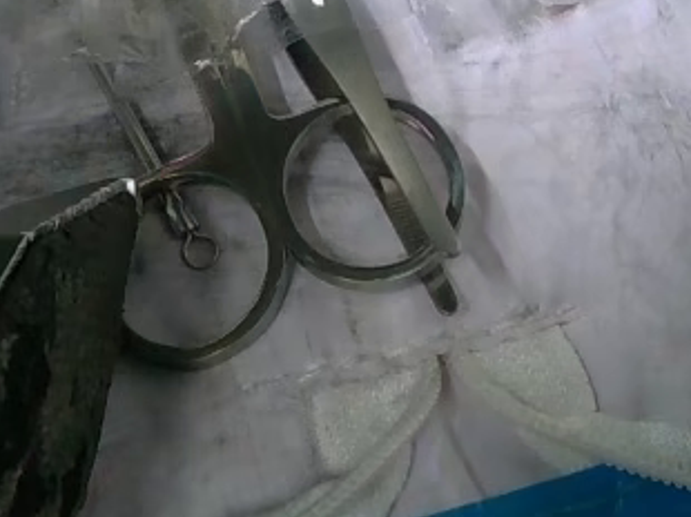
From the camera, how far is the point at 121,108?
0.113 metres.
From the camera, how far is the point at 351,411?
0.091 metres.
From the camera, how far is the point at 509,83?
0.115 metres.
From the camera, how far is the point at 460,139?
0.112 metres.
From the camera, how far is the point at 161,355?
0.095 metres.
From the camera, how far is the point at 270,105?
0.113 metres.
